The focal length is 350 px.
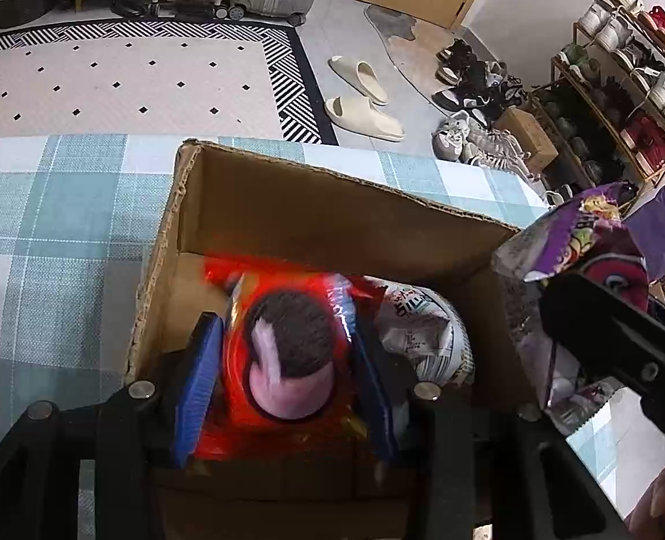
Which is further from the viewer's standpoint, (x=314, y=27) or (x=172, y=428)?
(x=314, y=27)

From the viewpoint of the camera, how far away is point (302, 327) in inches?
4.04

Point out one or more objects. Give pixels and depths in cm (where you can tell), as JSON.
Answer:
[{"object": "blue checked cloth", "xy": [9, 228], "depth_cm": 19.1}, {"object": "red cookie pack", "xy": [291, 366], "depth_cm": 9.9}, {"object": "open cardboard box", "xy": [325, 211]}, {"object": "white wrapped snack", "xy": [423, 337]}]

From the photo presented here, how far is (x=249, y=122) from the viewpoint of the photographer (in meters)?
1.020

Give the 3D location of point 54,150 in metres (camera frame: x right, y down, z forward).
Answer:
(-0.248, -0.102, 0.232)

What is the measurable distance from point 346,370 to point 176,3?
5.781ft

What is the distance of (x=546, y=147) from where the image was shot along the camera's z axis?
144.3cm

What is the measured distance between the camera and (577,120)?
1.436 meters

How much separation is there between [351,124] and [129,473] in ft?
4.070

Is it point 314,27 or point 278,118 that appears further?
point 314,27

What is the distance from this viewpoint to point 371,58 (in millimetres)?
1514

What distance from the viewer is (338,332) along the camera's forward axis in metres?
0.104

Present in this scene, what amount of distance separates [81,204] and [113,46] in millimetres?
1276

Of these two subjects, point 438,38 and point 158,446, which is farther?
point 438,38

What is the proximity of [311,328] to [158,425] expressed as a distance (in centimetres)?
5.2

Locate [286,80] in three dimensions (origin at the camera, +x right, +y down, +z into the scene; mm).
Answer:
(-160, -707, 1182)

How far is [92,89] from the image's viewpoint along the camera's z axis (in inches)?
34.09

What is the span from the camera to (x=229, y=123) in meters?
0.992
